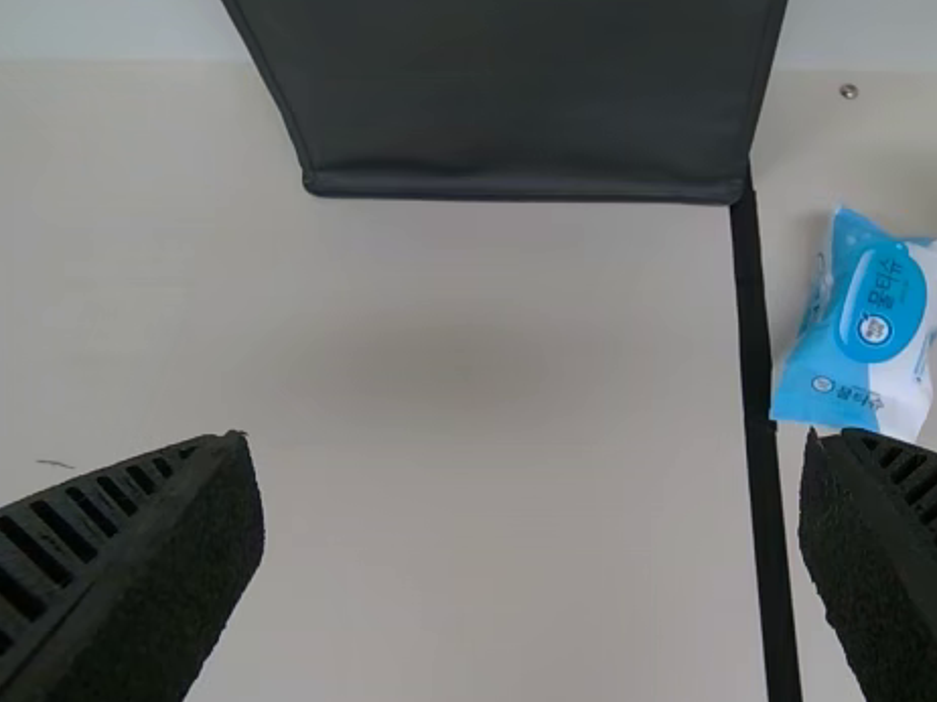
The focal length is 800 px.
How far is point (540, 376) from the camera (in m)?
0.482
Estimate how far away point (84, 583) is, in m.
0.078
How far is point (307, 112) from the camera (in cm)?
47.9
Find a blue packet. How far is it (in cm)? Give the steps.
Position in the image: (883, 293)
Opposite edges: (805, 312), (930, 347)
Size in pixels = √((930 − 805)² + (347 − 312)²) = 130 px
True size ≈ 7.3 cm
Distance from the camera = focal length × true size / size in pixels = 800 × 7.3 / 130 = 44.9 cm
